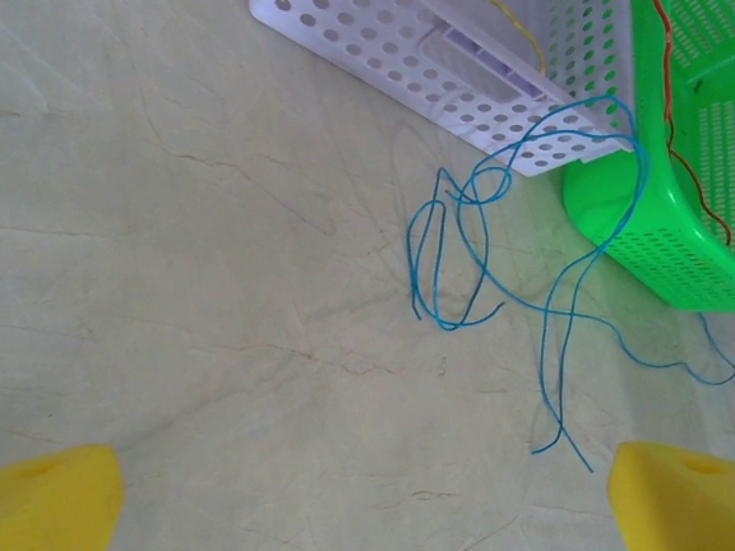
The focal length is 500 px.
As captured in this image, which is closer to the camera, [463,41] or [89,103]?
[89,103]

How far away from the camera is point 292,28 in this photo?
278 mm

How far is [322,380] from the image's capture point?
25.3 cm

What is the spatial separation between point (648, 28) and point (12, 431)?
1.473 feet

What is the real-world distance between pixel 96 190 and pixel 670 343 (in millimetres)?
477

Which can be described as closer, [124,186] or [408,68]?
[124,186]

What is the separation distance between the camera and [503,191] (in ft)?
1.205

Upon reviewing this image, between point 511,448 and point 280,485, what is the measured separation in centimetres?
15.8

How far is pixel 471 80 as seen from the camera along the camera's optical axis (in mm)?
291

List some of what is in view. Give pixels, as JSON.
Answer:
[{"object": "blue cables", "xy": [453, 202]}]

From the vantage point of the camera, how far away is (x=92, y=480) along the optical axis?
0.084m

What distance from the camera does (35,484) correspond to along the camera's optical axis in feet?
0.241

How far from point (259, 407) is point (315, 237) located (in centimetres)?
9.3

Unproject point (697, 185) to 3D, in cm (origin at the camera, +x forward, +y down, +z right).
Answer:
(52.2, -9.3, 34.3)

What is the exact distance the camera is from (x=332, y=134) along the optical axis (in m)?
0.291

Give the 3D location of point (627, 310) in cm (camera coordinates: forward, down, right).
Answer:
(43.1, 3.0, 22.3)

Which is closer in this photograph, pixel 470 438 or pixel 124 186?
pixel 124 186

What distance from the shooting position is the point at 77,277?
0.200 metres
